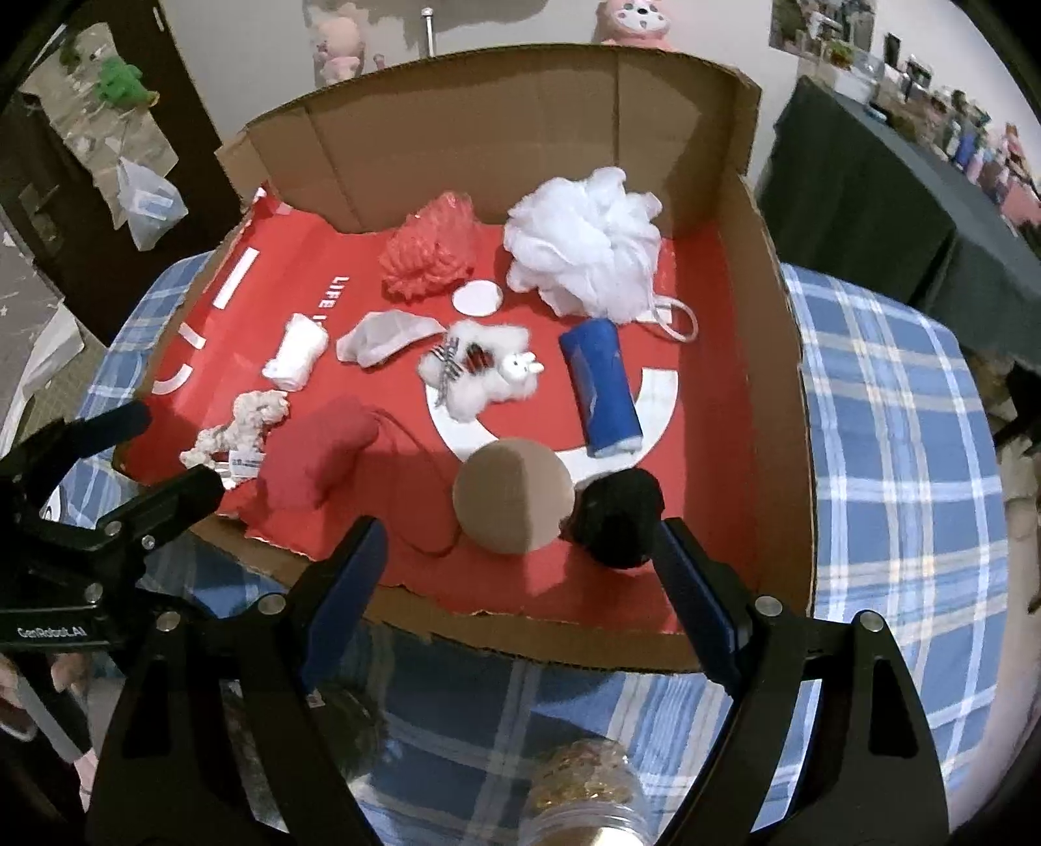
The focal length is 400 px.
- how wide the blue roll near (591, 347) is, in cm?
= 2.6
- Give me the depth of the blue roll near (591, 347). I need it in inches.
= 7.9
